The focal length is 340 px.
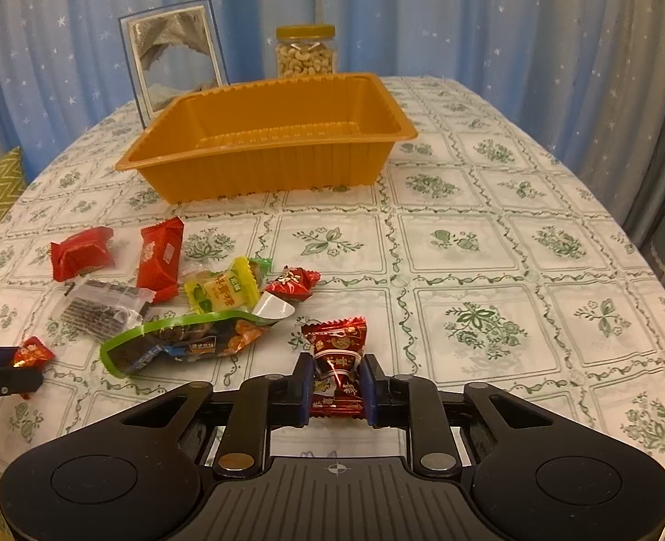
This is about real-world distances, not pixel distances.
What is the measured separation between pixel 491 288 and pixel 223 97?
1.292 feet

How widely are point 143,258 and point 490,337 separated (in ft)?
0.787

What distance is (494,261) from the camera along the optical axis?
240 millimetres

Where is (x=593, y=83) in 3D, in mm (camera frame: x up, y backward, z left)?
(569, -691, -776)

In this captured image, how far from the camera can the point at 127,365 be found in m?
0.158

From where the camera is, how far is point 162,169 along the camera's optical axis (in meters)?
0.274

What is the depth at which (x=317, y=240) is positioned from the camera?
0.264 meters

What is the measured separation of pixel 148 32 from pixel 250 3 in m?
0.357

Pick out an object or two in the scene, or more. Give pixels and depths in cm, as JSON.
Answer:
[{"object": "dark red wrapped candy", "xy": [338, 357], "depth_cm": 13.9}, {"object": "yellow candy", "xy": [223, 291], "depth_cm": 19.7}, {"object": "empty orange tray", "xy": [273, 164], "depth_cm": 28.9}, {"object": "green-edged bag", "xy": [177, 344], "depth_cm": 17.1}, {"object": "green-patterned white cloth", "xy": [476, 247], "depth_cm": 25.2}]

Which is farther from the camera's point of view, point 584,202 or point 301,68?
point 301,68

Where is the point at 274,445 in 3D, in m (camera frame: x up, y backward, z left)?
(-0.085, -0.152, 0.029)

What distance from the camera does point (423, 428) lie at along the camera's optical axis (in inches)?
2.65

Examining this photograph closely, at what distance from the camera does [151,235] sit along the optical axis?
0.231 meters

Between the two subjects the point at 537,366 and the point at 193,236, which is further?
the point at 193,236

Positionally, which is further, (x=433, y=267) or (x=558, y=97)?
(x=558, y=97)

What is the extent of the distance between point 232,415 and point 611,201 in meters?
1.365

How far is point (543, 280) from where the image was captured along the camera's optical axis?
0.222 m

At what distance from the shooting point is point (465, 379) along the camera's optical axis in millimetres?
172
